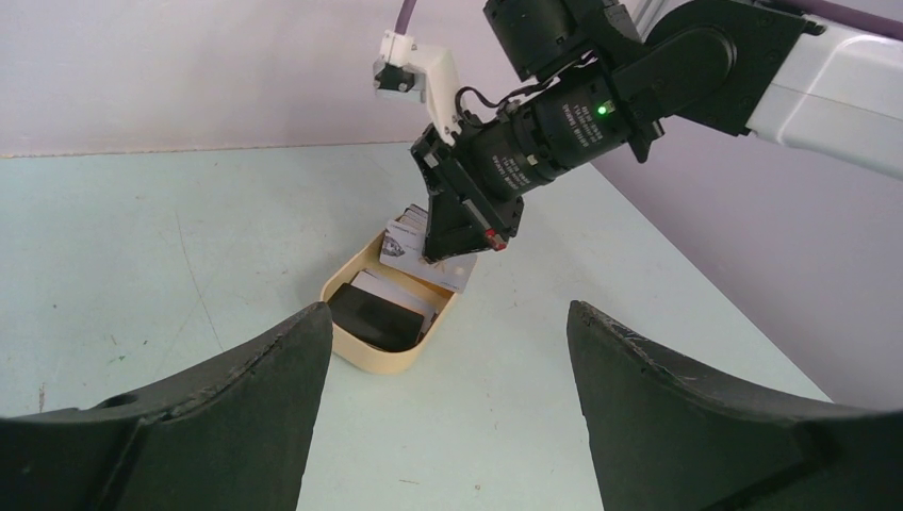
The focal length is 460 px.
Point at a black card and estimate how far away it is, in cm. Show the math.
Pixel: (367, 316)
Endpoints: (327, 300), (417, 339)
Apparent size = √((417 − 327)² + (339 − 300)²) = 98 px
Actual size ≈ 9.1 cm
Distance = focal length × actual size / apparent size = 460 × 9.1 / 98 = 42.7 cm
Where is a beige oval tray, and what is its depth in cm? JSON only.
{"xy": [380, 362], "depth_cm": 39.1}
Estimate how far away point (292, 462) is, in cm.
11.2
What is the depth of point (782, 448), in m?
0.052
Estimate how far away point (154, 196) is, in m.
0.456
